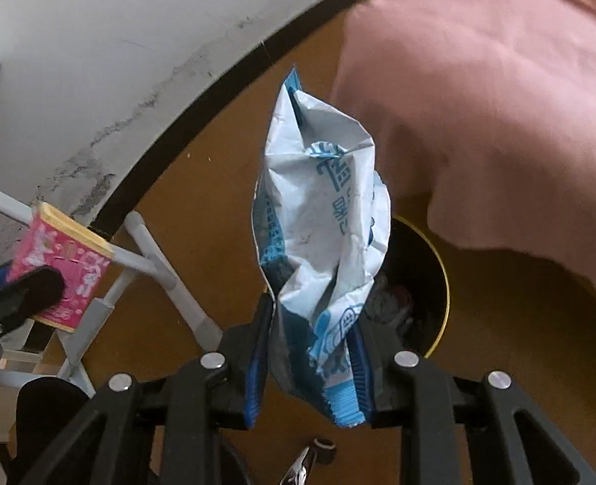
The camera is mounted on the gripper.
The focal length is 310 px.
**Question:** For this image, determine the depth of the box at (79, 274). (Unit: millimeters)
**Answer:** 112 mm

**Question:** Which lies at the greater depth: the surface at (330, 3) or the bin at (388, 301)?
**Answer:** the surface at (330, 3)

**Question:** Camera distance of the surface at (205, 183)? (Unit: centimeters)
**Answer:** 84 cm

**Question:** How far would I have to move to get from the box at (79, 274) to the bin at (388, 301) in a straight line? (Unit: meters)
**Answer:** 0.52 m

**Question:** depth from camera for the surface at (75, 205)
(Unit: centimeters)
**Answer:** 74 cm

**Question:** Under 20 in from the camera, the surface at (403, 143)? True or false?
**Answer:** true

